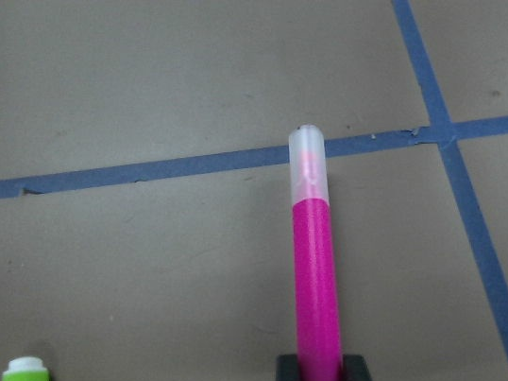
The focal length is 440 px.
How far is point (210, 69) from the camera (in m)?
0.235
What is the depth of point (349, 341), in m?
0.179
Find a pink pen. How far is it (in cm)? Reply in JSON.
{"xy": [318, 336], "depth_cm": 15.1}
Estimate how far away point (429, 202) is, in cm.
20.2
